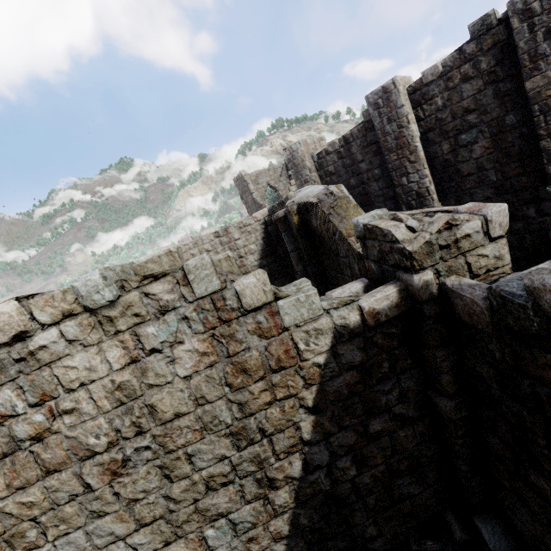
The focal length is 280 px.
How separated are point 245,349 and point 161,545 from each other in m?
3.00

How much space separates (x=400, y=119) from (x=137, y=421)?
11787 mm

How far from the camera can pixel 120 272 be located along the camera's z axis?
134 inches

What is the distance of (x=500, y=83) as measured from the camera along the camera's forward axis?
322 inches

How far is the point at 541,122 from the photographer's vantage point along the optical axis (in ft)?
25.1

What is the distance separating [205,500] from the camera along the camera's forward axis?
375cm

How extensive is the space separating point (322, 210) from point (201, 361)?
14.3 feet

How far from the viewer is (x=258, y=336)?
352 centimetres

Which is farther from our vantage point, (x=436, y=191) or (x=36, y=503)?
(x=436, y=191)

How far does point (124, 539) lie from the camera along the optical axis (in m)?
3.66

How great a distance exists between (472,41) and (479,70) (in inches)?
32.7

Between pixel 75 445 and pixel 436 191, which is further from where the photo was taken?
pixel 436 191

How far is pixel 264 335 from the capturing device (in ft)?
11.6

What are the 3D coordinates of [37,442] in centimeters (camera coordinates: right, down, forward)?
(-283, 198, 328)

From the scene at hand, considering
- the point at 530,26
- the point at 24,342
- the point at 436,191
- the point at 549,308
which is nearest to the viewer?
the point at 549,308

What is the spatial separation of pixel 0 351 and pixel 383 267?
4849 mm

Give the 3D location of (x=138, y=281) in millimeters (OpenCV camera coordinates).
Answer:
(-1623, 76, 3256)

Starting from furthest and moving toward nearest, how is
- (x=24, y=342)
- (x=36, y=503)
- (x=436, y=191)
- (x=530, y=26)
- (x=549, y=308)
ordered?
(x=436, y=191), (x=530, y=26), (x=36, y=503), (x=24, y=342), (x=549, y=308)

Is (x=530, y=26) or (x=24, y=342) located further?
(x=530, y=26)

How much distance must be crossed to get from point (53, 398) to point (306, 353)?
3086mm

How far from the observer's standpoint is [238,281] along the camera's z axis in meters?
3.38

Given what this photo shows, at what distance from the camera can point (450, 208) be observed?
3.85m

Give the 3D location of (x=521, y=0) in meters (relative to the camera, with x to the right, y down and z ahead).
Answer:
(6.28, -7.03, 7.04)
